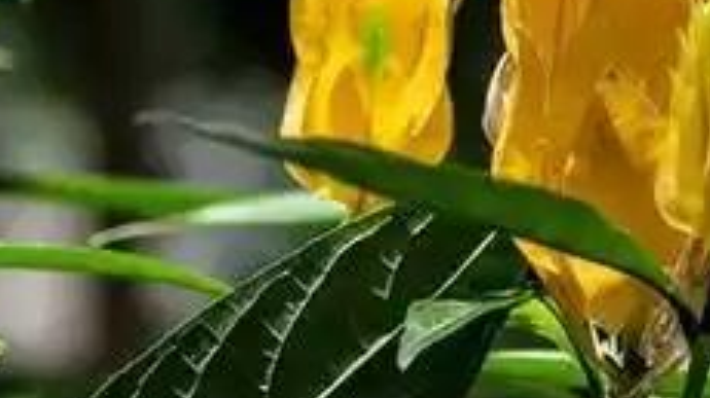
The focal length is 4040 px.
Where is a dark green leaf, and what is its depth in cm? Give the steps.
Location: (464, 195)
Endpoints: (180, 121), (662, 269)
Span in pixels = sqrt((662 - 180)^2 + (269 - 121)^2) = 504 px
True span: about 4.2 cm
Distance from the camera = focal length * true span / span in pixels = 4040 * 4.2 / 504 = 33.7 cm
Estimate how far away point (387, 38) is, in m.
0.431
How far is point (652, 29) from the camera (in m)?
0.382
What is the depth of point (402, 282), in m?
0.371
